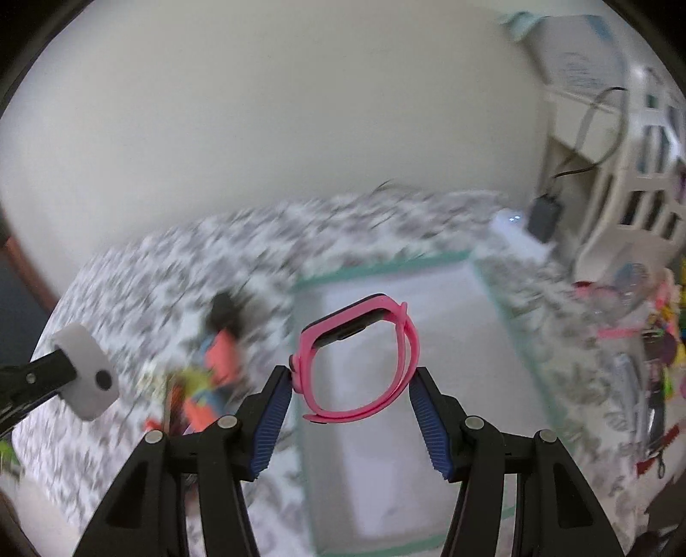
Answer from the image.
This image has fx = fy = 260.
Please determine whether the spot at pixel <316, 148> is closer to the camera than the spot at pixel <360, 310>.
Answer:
No.
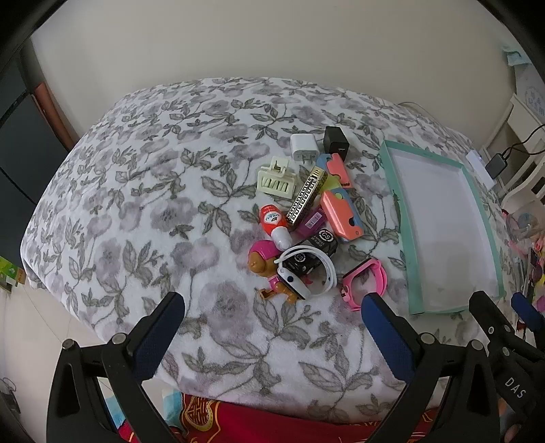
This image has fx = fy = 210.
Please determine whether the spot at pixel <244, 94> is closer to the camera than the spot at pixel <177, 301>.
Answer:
No.
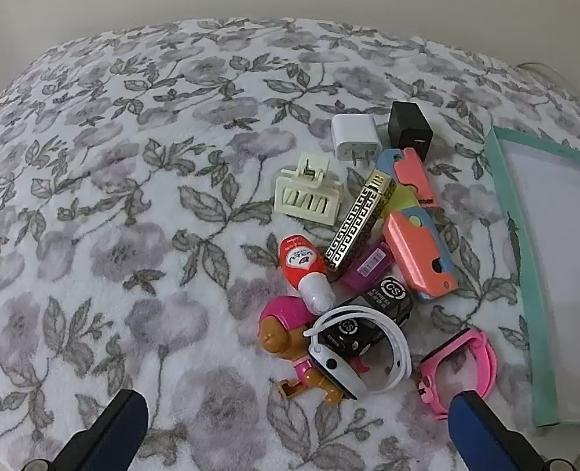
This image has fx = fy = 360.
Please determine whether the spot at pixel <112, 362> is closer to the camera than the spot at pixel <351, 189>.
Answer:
Yes.
